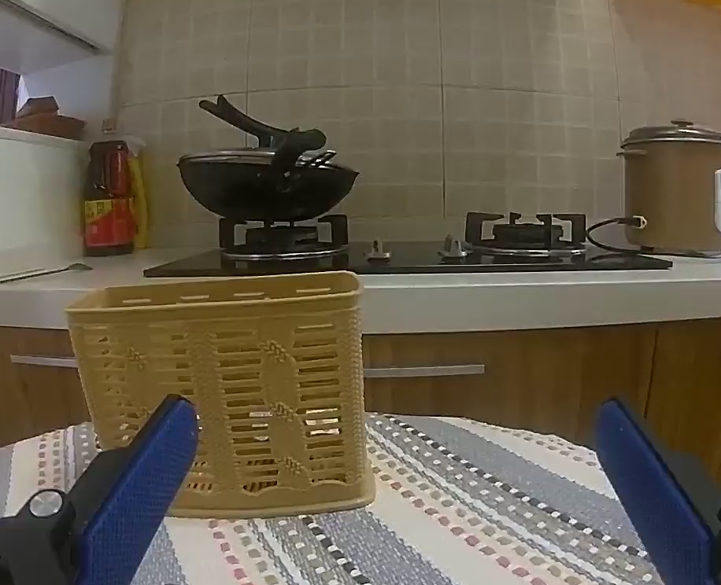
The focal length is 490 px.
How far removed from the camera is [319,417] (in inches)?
11.05

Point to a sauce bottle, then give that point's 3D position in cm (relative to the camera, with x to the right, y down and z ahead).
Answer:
(110,200), at (-52.2, -18.4, 89.9)

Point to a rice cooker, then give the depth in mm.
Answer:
(687, 188), 710 mm

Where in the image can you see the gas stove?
[404, 251]

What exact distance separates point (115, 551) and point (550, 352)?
0.516 meters

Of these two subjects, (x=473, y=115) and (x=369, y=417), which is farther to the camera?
(x=473, y=115)

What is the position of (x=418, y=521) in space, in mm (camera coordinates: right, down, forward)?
(34, 144, 278)

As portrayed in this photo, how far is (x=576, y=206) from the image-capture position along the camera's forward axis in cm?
104.9

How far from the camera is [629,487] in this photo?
0.085 meters

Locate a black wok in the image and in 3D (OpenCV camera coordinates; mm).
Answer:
(270, 188), at (-132, -149, 683)

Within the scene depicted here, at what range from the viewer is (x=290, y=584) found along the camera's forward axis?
227mm

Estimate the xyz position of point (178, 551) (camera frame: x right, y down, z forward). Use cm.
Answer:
(-11.3, 15.7, 24.9)

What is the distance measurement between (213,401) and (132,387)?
52 mm

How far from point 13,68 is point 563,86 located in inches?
55.57

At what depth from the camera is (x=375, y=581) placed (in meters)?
0.228

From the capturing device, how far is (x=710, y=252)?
0.703m

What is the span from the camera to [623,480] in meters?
0.088

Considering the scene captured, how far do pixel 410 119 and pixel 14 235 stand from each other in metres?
0.856

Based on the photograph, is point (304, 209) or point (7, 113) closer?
point (304, 209)

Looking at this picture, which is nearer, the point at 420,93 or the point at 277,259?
the point at 277,259

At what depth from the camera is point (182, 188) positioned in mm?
1074
